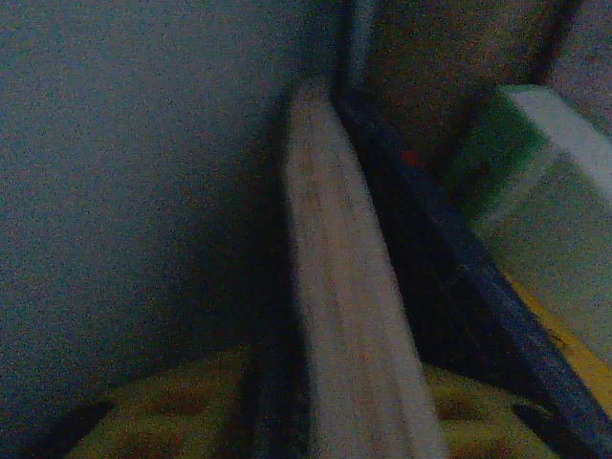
Report the depth difference of the point at column 398, row 196 with respect to the point at column 506, row 317. Round it. 3 cm
i need the depth for the point at column 544, row 368
Round it. 7 cm
closer one? the point at column 368, row 131 / the point at column 607, row 198 the point at column 607, row 198
need distance the point at column 398, row 196 to the point at column 544, row 368
Round it. 5 cm
How far does the camera sit from the point at column 489, row 304? Round it. 7 cm
Range to the point at column 478, row 305? Round it. 8 cm
